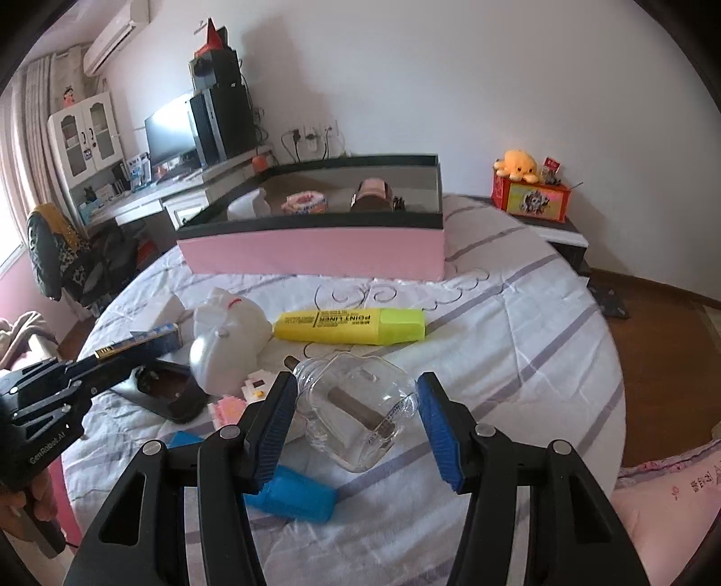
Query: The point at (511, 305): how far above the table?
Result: 0.000 metres
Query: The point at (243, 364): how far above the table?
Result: 0.020 metres
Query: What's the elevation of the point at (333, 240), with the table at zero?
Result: 0.032 metres
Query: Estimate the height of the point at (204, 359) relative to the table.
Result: 0.036 metres
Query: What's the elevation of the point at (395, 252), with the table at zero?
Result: 0.023 metres
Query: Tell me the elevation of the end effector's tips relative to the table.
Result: 0.022 metres
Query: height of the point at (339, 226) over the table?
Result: 0.044 metres
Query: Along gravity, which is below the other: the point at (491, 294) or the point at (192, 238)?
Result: the point at (491, 294)
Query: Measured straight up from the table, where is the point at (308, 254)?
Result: 0.019 metres
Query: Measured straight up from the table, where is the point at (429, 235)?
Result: 0.039 metres
